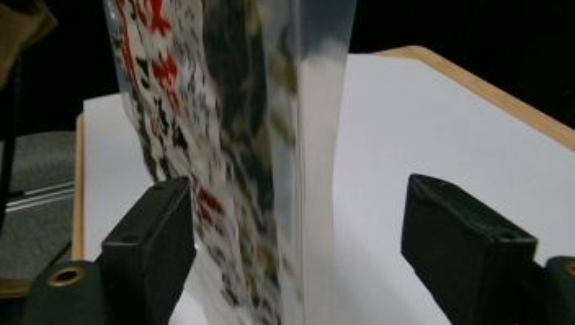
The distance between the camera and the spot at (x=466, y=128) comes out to 17.2 inches.
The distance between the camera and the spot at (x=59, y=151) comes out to 57.7 inches.
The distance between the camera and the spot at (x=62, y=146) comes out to 58.7 inches.
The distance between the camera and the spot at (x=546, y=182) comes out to 14.5 inches.
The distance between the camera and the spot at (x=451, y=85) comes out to 20.4 inches.
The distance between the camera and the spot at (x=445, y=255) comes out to 3.2 inches.
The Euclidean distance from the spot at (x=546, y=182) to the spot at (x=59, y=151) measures 65.2 inches.
